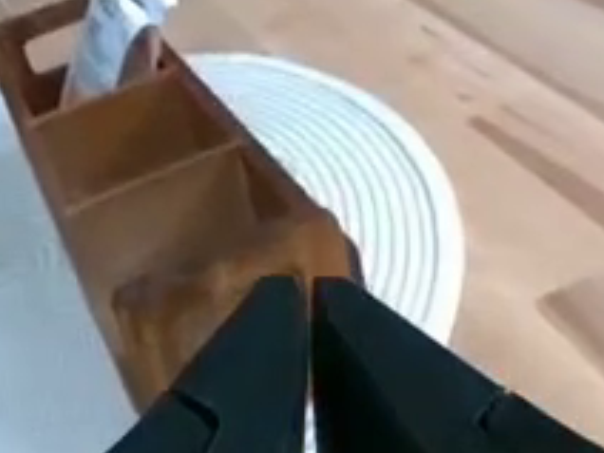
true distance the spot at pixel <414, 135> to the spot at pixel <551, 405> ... 16.2cm.
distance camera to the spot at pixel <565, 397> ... 28.6cm.
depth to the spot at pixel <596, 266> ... 33.0cm.
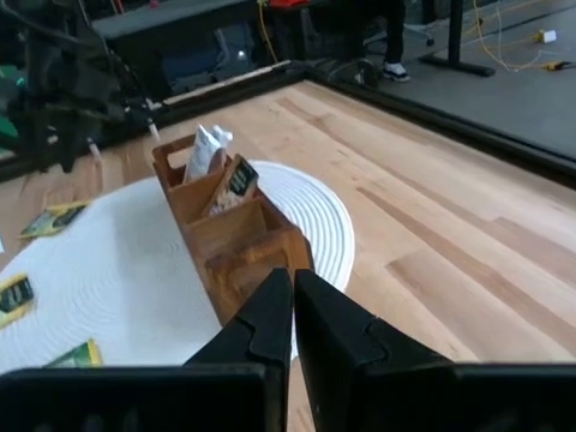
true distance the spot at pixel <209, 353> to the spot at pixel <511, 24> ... 485.9cm.
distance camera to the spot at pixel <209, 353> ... 6.0cm.
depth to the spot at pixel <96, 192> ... 52.4cm.
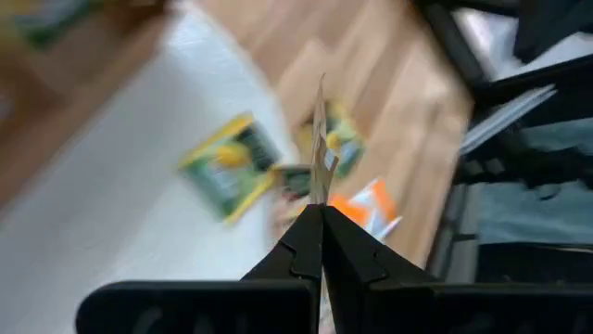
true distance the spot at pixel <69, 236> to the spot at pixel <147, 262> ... 5.2cm.
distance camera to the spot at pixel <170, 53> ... 23.9cm.
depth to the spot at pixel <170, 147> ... 23.3cm.
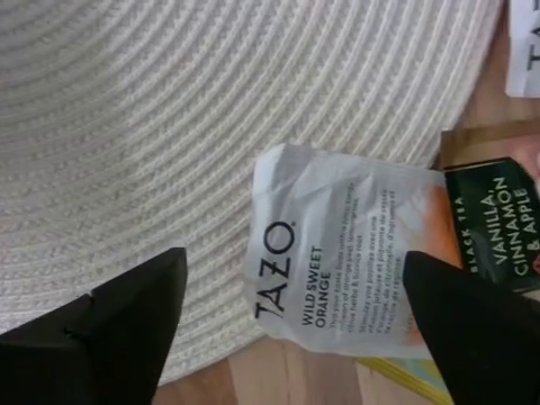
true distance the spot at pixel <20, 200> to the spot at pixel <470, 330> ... 13.9cm.
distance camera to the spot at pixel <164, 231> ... 12.5cm.
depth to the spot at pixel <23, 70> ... 12.1cm.
